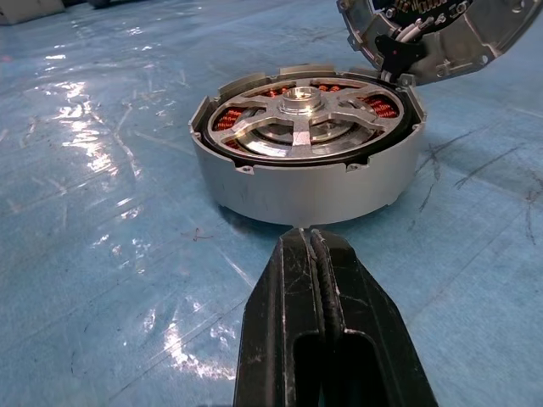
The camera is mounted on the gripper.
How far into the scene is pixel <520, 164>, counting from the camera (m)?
0.145 meters
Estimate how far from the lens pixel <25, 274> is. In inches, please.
5.3 inches
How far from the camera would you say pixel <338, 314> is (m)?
0.062 meters
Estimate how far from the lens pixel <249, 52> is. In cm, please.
32.6 centimeters
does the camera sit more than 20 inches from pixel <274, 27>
No
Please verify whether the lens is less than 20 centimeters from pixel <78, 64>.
No
